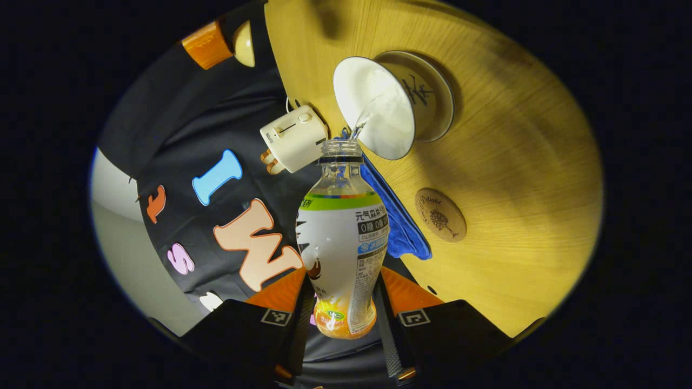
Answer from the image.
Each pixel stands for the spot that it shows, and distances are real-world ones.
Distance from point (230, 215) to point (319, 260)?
Approximately 0.707m.
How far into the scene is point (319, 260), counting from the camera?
Approximately 0.089m.
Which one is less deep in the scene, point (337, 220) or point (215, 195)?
Point (337, 220).
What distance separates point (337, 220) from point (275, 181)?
Approximately 0.636m.
